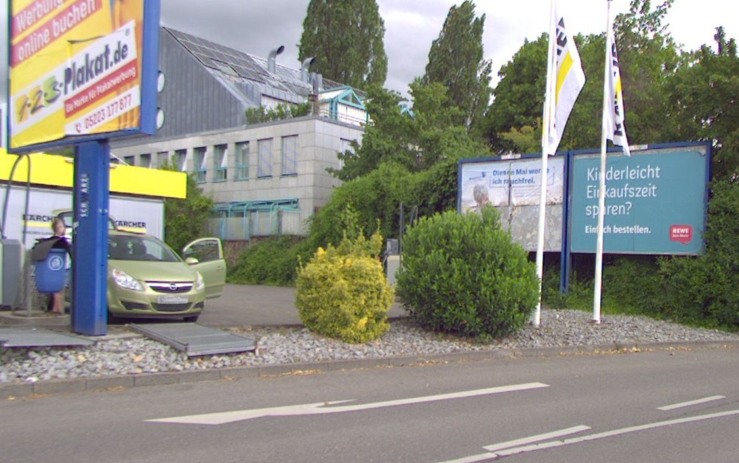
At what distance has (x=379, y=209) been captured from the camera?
79.3 feet

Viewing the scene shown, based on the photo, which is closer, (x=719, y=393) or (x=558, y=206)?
(x=719, y=393)

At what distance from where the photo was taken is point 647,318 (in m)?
16.0

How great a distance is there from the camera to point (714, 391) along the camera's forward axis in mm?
8481

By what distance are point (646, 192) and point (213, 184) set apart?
24.8 m

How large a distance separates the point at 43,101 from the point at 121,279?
270 cm

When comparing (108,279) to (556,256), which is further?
(556,256)

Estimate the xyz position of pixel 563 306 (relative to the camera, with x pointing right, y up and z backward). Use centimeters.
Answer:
(540, -200, -1837)

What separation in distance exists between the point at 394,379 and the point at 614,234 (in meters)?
11.5

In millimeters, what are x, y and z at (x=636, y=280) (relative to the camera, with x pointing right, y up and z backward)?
(7243, -1265, -17809)

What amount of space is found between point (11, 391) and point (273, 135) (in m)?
27.3

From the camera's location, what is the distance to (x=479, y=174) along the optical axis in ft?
68.9

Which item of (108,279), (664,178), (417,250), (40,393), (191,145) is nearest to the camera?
(40,393)

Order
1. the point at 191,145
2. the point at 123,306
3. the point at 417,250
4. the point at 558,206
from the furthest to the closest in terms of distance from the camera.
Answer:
the point at 191,145 → the point at 558,206 → the point at 417,250 → the point at 123,306

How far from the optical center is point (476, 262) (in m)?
11.4

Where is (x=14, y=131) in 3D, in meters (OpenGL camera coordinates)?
(-5.44, 1.46, -10.81)

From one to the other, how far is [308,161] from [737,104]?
20180 millimetres

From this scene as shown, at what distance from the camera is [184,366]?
8.24m

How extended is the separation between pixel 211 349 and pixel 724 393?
262 inches

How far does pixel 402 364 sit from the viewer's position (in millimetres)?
9621

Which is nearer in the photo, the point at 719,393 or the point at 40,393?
the point at 40,393

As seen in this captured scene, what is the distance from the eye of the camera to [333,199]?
81.2 ft

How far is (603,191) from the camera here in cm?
1500
